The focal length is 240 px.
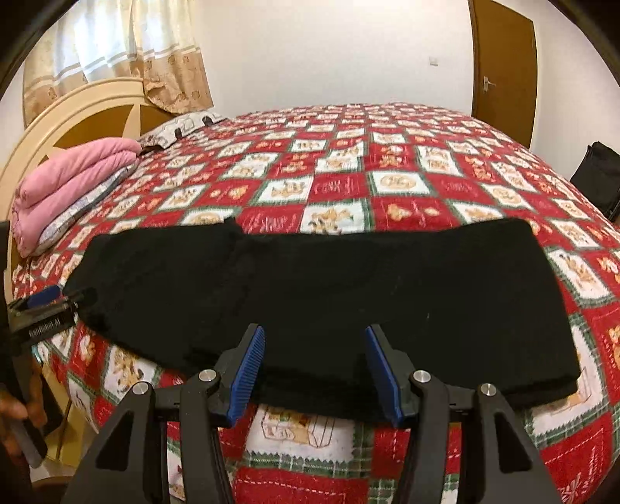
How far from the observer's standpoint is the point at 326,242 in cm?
19.4

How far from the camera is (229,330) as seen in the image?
0.159 meters

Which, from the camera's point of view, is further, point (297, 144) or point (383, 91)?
point (383, 91)

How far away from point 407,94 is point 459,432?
2429mm

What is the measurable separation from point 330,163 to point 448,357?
0.376 metres

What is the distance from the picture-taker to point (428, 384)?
0.067 metres

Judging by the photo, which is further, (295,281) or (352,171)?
(352,171)

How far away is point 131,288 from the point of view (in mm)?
199

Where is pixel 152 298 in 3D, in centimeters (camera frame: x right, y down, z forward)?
(-15.5, 3.0, 19.0)

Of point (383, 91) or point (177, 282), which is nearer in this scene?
point (177, 282)

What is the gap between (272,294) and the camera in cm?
17.6

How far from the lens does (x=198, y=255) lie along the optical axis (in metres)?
0.217

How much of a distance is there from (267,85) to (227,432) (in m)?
2.391

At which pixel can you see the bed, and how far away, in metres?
[387, 170], 0.351 metres

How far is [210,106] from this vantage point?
1.501m

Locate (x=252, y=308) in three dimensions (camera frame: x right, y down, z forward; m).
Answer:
(-0.044, 0.031, 0.170)

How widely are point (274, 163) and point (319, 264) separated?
0.330 metres

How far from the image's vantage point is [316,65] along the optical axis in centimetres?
154.9
